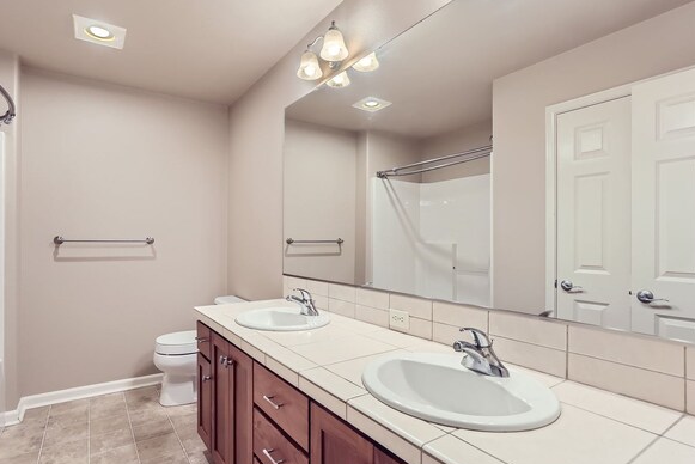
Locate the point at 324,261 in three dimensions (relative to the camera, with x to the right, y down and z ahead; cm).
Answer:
(-13, 16, 208)

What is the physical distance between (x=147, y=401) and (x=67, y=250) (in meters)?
1.23

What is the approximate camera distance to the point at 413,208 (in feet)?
5.10

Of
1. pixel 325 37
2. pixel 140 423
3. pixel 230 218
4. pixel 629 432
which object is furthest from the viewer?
pixel 230 218

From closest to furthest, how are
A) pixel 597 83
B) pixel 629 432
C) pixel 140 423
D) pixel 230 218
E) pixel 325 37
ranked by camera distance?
pixel 629 432, pixel 597 83, pixel 325 37, pixel 140 423, pixel 230 218

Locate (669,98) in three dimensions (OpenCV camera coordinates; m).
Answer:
(0.72, -0.30, 0.86)

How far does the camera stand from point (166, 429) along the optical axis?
225cm

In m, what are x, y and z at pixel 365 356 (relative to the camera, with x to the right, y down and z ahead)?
(0.06, 0.40, 1.20)

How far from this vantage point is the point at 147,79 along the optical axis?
8.95ft

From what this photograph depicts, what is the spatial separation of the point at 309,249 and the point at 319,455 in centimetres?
134

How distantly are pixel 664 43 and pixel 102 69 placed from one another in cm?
304

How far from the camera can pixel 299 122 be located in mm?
2239

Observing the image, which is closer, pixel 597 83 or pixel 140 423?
pixel 597 83

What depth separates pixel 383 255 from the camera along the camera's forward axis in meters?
1.71

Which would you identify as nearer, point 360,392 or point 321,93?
point 360,392

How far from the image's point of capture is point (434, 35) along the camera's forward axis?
1.43 meters

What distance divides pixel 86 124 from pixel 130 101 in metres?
0.37

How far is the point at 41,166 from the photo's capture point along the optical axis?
252cm

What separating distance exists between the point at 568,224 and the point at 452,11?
2.81ft

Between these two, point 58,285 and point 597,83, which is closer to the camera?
point 597,83

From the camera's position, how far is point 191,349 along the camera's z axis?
249cm

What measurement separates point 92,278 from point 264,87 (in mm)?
1890

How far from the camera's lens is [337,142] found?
2003 millimetres
